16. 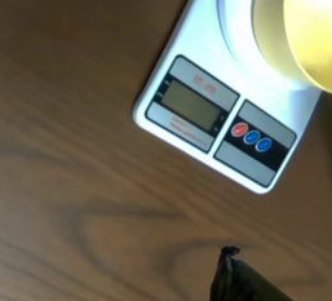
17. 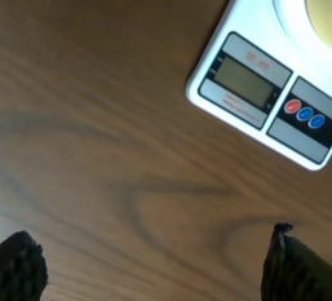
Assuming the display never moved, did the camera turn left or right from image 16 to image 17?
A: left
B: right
A
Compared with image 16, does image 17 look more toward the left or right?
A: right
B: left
B
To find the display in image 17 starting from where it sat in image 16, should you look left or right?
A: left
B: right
B
